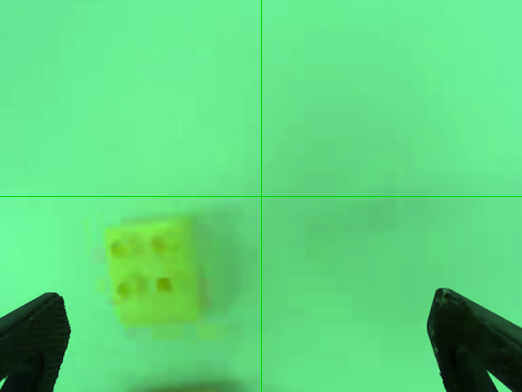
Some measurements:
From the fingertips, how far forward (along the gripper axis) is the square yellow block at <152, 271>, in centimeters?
3.9 centimetres
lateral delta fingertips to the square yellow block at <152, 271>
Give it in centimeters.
3.5 centimetres left
